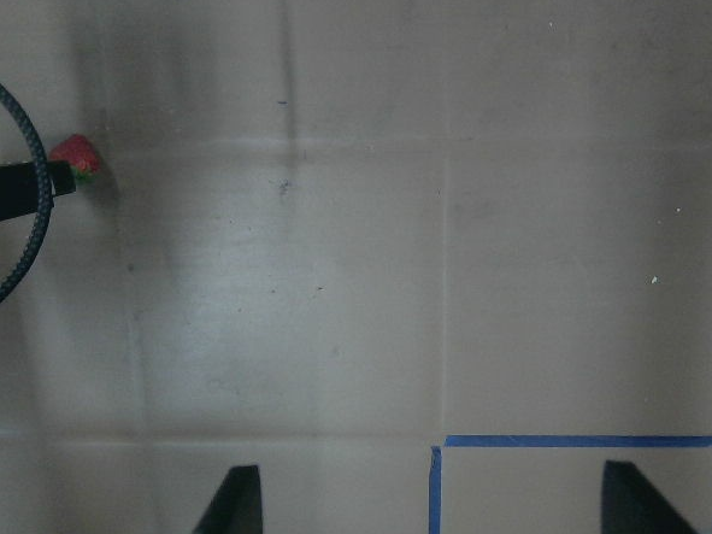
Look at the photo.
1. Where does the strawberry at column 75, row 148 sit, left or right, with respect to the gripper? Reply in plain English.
Hmm, left.
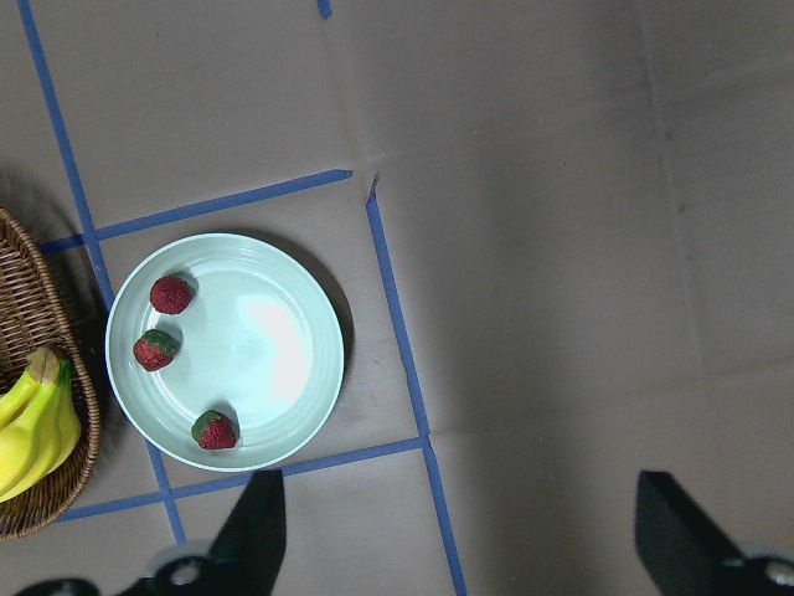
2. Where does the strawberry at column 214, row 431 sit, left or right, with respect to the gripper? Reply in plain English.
Hmm, left.
